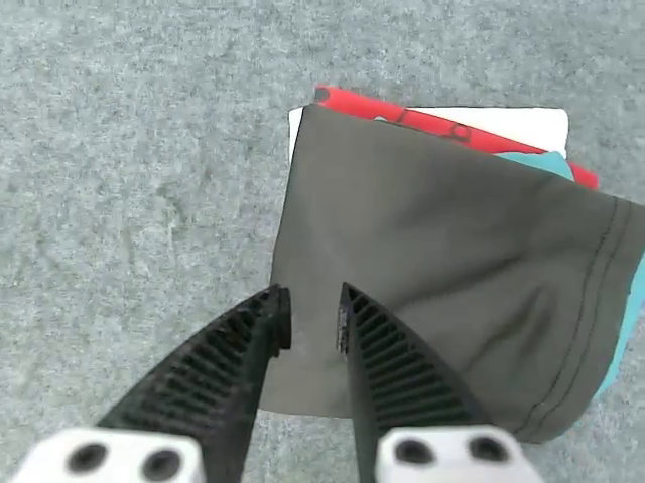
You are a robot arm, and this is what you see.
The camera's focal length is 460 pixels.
Which of the dark grey shirt near (443, 262) and the point at (79, 446) is the camera farther from? Answer in JSON.
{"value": "dark grey shirt near (443, 262)"}
Which of the point at (372, 387) and the point at (117, 83) is the camera farther from? Answer in JSON.
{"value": "point at (117, 83)"}
Which of the point at (432, 236) and the point at (122, 88) is the camera farther from? Answer in JSON.
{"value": "point at (122, 88)"}
